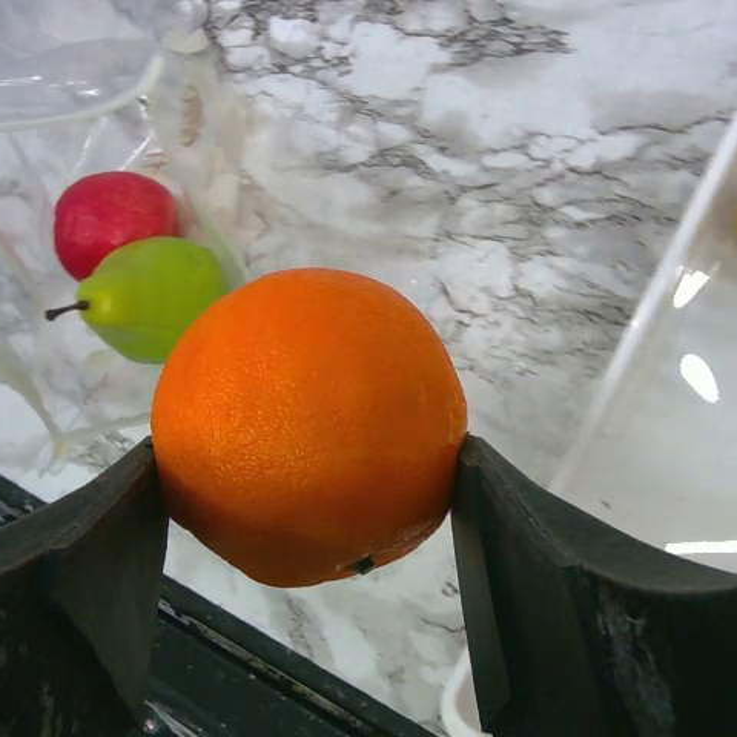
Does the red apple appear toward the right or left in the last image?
Left.
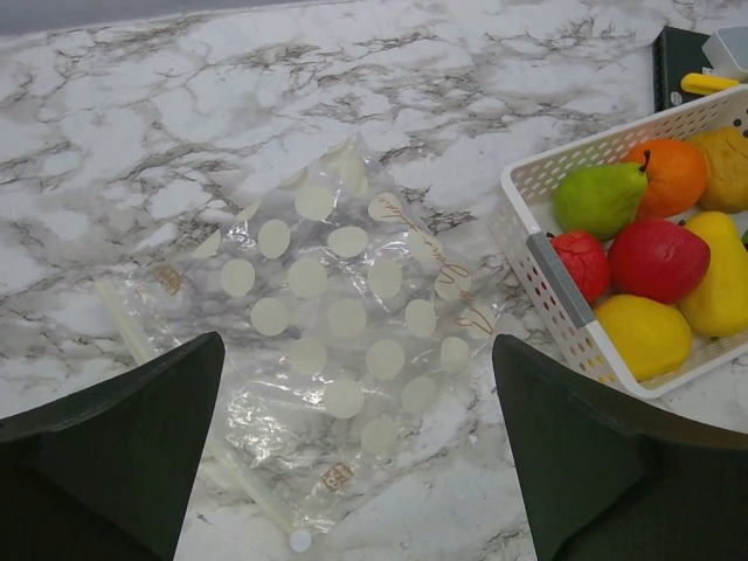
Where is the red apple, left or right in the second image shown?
Right.
